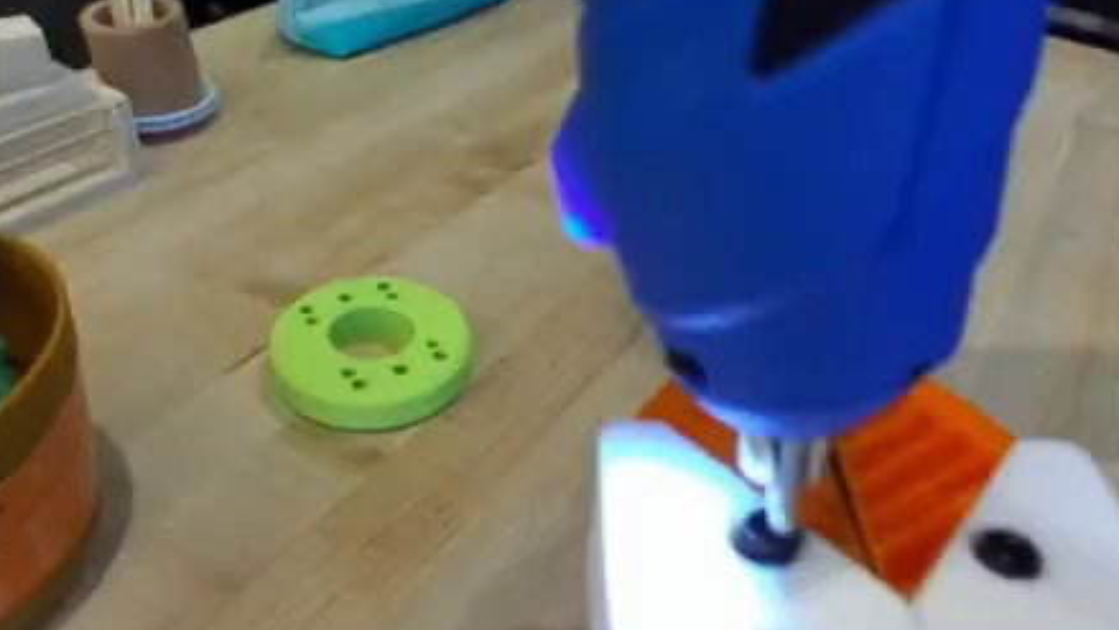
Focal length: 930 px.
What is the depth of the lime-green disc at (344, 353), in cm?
39.6
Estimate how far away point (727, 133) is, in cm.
7.9
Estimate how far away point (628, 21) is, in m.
0.08
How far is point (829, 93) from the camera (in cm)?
7.4
